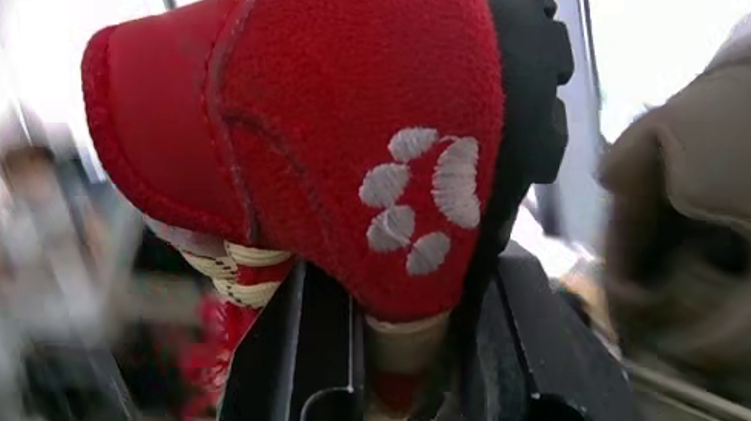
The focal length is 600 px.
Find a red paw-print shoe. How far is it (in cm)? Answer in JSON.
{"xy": [351, 112], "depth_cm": 6.4}
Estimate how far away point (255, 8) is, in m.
0.066
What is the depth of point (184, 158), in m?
0.071
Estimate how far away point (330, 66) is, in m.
0.064
